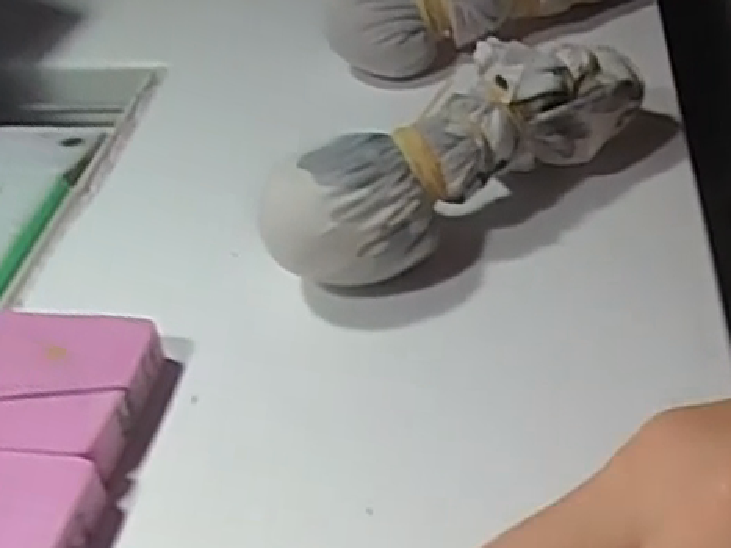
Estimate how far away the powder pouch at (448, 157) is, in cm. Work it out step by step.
Edges: (274, 260), (618, 51)
Physical size ≈ 15.3 cm
Apparent size = sqrt((618 - 274)^2 + (260 - 51)^2) = 403 px
Focal length ≈ 960 px
Distance = focal length * physical size / apparent size = 960 * 15.3 / 403 = 36.4 cm
